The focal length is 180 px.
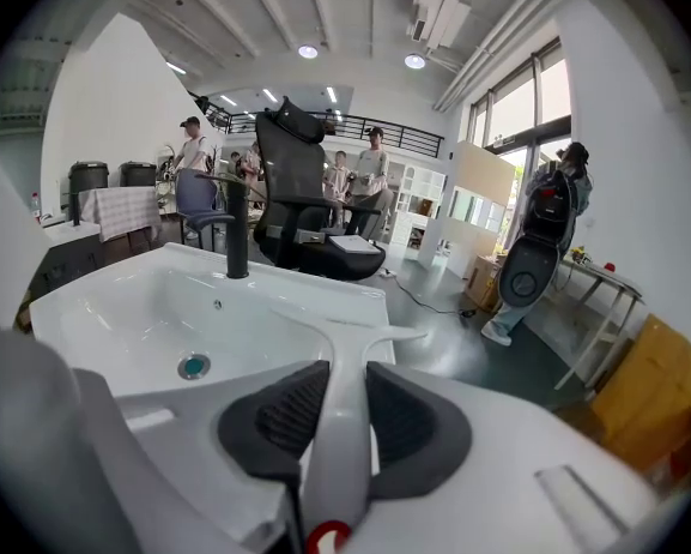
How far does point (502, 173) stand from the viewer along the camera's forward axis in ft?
6.232

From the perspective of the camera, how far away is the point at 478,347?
1054 millimetres

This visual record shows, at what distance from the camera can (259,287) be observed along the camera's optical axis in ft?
1.076

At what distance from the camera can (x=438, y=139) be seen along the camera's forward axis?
462.5 centimetres

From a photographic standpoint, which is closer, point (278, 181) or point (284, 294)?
point (284, 294)

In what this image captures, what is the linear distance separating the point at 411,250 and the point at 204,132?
585.9 cm

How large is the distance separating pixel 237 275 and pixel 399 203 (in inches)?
172.16

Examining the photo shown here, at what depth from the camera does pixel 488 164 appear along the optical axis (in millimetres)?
1889

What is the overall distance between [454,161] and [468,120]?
3646 mm

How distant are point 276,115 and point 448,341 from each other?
5.407 ft

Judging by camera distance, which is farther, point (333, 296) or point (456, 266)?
point (456, 266)

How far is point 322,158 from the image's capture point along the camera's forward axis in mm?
1017

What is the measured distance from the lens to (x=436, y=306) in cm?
157.0

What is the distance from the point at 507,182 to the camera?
6.366 feet

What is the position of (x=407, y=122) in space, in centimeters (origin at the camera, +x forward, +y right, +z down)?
(452.2, 197.5, -493.2)

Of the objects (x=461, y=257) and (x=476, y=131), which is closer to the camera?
(x=461, y=257)

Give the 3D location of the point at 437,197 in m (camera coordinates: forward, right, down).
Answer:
(3.903, 2.256, -1.946)
